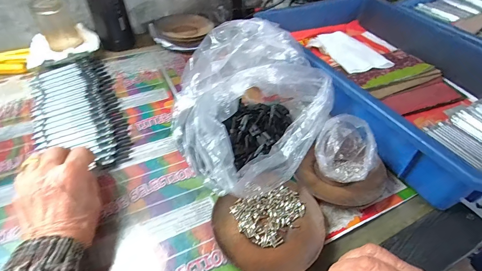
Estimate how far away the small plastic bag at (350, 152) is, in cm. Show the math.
Edges: (346, 113), (346, 182)
Real span ≈ 8.4 cm
Span in pixels = 182 − 113 = 69 px
Focal length ≈ 280 px
Distance from the camera = focal length × real span / span in pixels = 280 × 8.4 / 69 = 34.1 cm
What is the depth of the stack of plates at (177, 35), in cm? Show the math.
Edges: (148, 26), (214, 26)
Real span ≈ 13.9 cm
Span in pixels = 214 − 148 = 66 px
Distance from the camera = focal length × real span / span in pixels = 280 × 13.9 / 66 = 59.0 cm
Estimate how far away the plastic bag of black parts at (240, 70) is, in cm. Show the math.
Edges: (294, 39), (205, 184)
Real span ≈ 22.2 cm
Span in pixels = √((294 − 205)² + (184 − 39)²) = 170 px
Distance from the camera = focal length × real span / span in pixels = 280 × 22.2 / 170 = 36.6 cm
